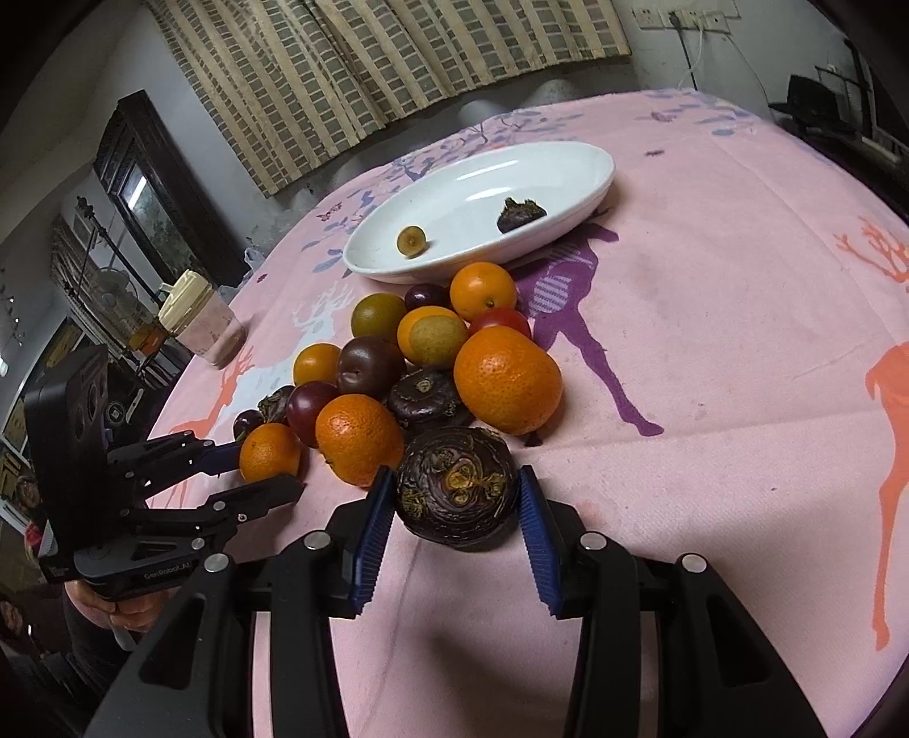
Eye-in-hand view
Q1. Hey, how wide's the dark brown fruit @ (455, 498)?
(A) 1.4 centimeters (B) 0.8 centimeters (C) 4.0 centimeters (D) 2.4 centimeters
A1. C

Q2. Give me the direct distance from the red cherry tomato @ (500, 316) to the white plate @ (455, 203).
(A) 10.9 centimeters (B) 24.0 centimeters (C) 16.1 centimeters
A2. B

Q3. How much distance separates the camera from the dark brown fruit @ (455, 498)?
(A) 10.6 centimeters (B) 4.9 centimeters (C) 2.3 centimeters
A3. A

